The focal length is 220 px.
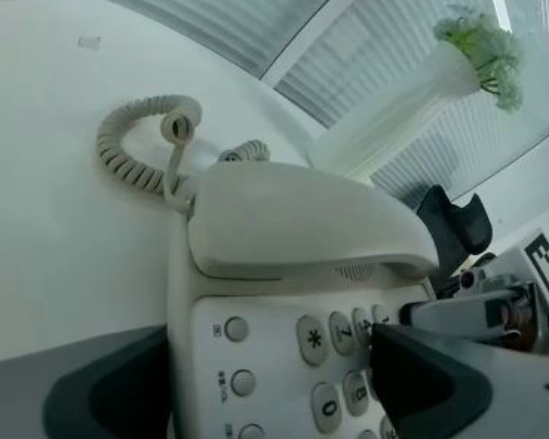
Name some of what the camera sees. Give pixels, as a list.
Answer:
- keypad [333, 405]
- handset [301, 218]

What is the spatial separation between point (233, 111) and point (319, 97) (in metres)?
0.303

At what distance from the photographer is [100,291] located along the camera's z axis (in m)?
0.090

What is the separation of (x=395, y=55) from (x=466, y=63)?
0.283m

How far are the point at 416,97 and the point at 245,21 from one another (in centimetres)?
30.8

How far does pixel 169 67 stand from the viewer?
212mm

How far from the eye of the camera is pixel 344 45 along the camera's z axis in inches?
14.41

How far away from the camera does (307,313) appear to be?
89mm

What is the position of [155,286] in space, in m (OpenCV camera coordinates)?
(-0.064, 0.036, 0.109)

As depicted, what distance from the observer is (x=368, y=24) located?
13.00 inches

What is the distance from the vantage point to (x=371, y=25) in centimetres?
33.2

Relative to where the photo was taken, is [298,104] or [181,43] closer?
[181,43]

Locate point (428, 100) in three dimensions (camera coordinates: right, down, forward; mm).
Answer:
(177, -140, 211)

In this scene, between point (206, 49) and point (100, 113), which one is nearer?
point (100, 113)

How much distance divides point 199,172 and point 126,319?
0.114 meters

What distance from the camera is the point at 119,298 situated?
0.310ft

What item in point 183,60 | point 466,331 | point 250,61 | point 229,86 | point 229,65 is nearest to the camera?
point 466,331

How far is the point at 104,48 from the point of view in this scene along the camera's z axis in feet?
0.530
